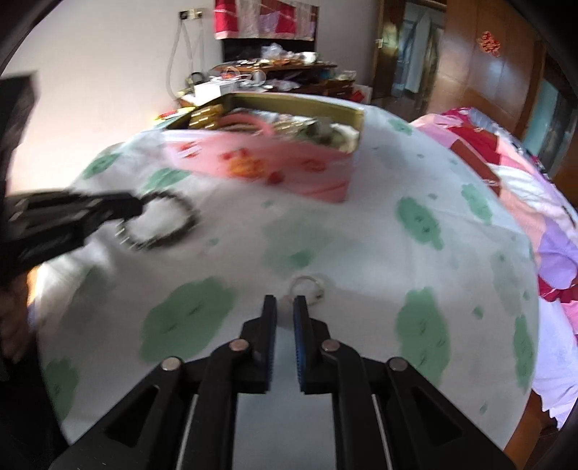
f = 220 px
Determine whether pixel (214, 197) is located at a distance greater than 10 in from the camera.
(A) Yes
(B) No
B
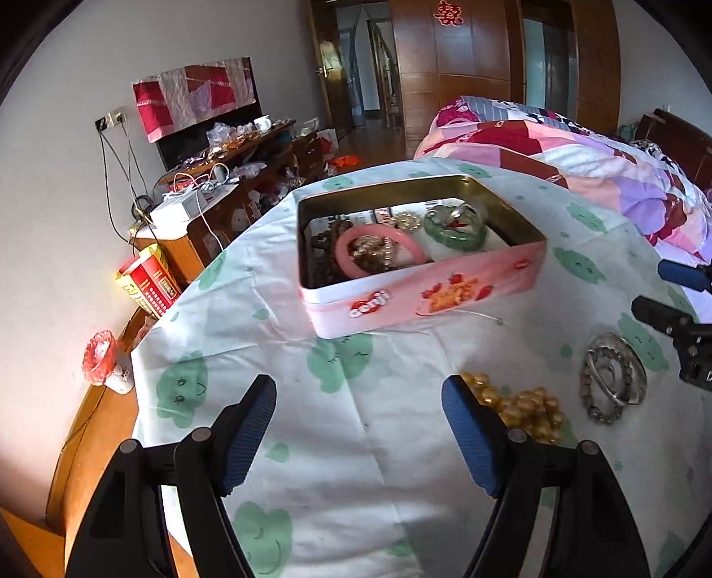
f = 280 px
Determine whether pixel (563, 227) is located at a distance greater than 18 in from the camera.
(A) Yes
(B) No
B
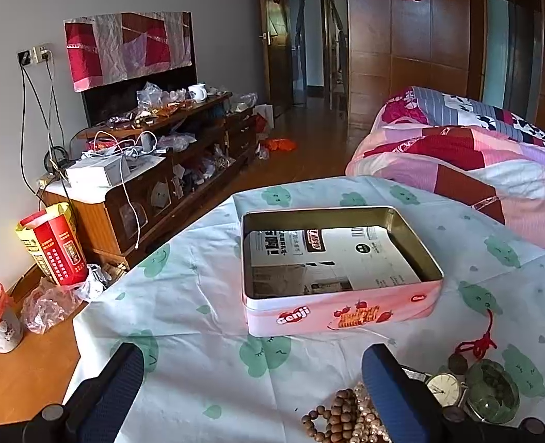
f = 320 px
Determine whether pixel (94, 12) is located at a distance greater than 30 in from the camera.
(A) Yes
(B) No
A
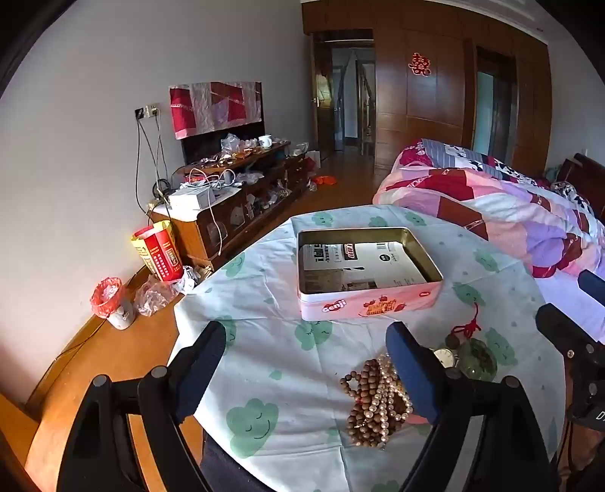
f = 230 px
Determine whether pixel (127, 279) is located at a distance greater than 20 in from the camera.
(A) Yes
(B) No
A
